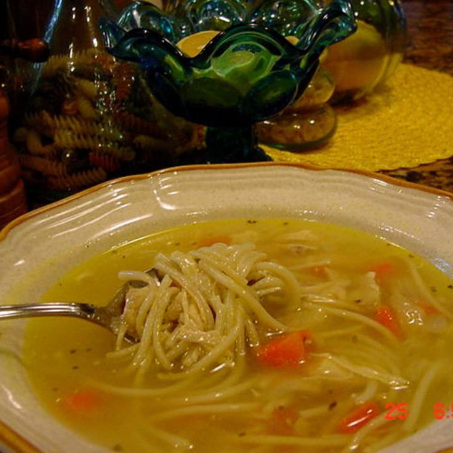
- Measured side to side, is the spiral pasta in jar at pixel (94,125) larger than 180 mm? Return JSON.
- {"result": false}
